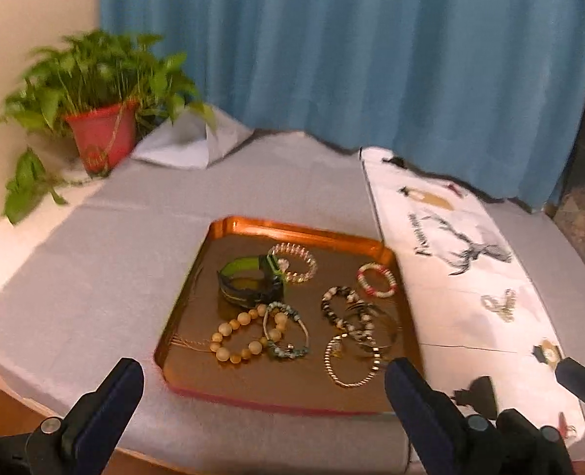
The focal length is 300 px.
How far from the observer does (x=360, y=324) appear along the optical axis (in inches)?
12.22

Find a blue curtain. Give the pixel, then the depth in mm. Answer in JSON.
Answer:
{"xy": [364, 39], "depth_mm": 541}

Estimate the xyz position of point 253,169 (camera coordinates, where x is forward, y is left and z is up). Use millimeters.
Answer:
(590, 75, 136)

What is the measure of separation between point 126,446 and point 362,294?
299 millimetres

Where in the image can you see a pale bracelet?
(387, 294)

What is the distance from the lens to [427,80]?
1.917 ft

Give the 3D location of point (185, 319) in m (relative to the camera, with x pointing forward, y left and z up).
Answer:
(0.287, 0.109, -0.083)

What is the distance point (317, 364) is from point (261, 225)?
8.47 inches

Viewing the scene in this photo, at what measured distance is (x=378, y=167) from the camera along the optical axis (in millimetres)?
704

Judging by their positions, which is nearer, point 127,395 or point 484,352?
point 127,395

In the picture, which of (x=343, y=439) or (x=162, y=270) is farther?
(x=162, y=270)

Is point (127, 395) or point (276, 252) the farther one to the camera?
point (276, 252)

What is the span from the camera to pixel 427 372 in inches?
10.70

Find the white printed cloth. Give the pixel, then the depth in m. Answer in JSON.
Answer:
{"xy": [462, 275], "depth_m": 0.414}

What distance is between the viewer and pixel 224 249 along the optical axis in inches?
15.08

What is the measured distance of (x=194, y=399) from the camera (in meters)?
0.22

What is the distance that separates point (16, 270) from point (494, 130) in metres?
0.98

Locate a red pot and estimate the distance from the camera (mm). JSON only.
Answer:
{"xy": [101, 137], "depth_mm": 462}

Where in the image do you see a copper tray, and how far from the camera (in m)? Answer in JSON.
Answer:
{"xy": [195, 279], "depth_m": 0.330}

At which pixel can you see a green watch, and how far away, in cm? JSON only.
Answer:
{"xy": [251, 279], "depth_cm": 32.8}

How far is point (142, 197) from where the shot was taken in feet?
1.53

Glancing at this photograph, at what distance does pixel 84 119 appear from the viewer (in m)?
0.42

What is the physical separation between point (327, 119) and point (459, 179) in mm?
370
